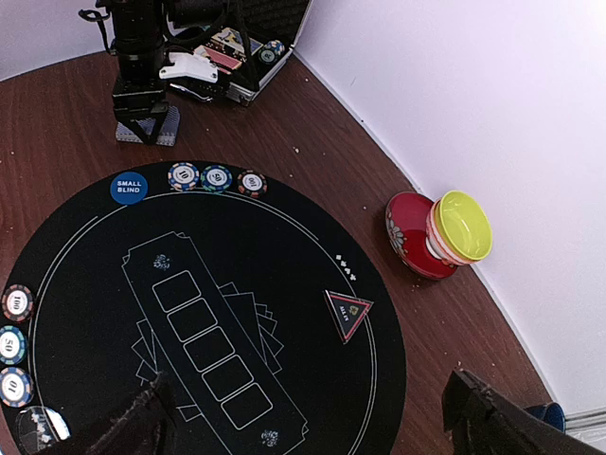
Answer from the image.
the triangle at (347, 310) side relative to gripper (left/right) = Right.
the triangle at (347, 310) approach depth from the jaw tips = 0.245 m.
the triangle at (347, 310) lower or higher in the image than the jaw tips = Higher.
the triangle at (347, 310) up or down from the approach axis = Down.
